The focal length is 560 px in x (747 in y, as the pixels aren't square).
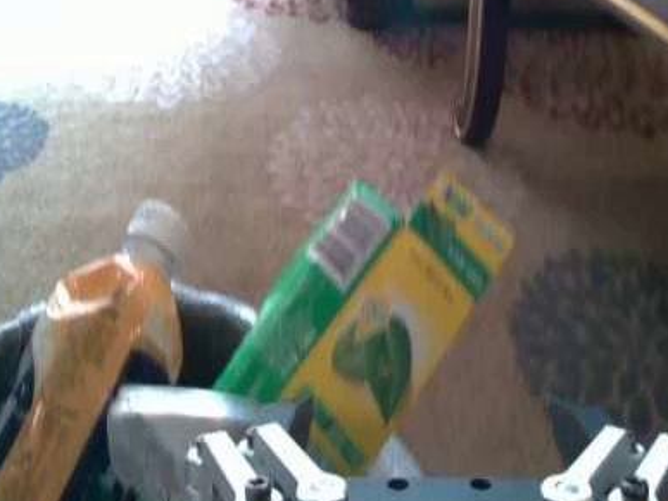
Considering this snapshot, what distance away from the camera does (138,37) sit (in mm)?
1291

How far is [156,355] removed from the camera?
256mm

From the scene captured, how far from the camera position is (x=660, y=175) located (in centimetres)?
99.2

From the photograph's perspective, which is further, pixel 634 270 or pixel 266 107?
pixel 266 107

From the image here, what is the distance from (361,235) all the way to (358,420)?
0.195 ft

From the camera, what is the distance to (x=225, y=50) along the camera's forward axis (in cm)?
127.2

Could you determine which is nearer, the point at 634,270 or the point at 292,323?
the point at 292,323

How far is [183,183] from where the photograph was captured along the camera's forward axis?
906 millimetres

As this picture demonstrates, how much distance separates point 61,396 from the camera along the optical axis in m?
0.239

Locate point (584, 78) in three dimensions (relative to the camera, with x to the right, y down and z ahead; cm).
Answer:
(60.2, -30.8, 128.0)

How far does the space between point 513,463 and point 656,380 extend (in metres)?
0.228

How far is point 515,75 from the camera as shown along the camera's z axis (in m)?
1.263

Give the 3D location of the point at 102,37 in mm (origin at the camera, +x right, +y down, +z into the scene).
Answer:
(-496, -348, 1278)

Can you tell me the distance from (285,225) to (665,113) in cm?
90.0

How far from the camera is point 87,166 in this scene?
92.4cm

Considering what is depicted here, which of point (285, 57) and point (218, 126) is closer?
point (218, 126)

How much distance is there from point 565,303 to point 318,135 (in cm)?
49.7
